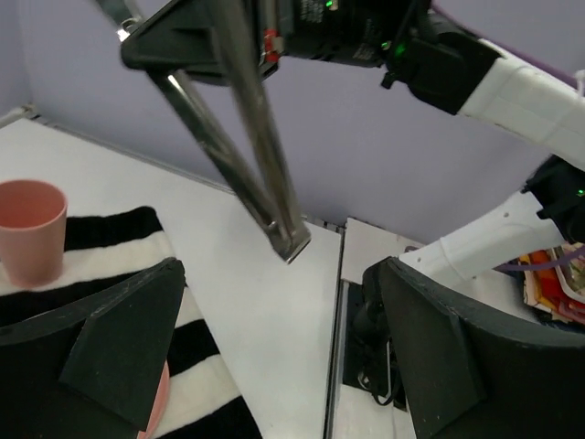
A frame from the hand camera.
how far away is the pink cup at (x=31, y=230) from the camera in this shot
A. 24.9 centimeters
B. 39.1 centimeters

B

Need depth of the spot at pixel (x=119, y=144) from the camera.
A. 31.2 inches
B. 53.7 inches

A

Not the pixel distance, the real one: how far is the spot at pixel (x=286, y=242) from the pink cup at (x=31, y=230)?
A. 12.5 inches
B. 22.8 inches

A

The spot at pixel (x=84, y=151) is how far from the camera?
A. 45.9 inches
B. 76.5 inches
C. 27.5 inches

C

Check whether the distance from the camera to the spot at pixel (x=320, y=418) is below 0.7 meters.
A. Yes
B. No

A

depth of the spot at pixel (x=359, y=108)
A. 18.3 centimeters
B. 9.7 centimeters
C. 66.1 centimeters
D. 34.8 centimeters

C

